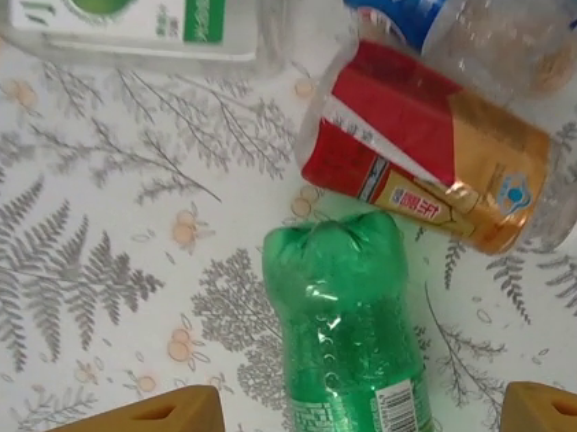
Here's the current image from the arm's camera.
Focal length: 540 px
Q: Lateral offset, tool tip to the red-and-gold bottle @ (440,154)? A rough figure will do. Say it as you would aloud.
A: right three centimetres
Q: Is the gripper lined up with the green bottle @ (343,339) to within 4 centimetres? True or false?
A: false
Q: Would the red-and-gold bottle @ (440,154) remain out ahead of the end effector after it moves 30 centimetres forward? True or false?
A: false
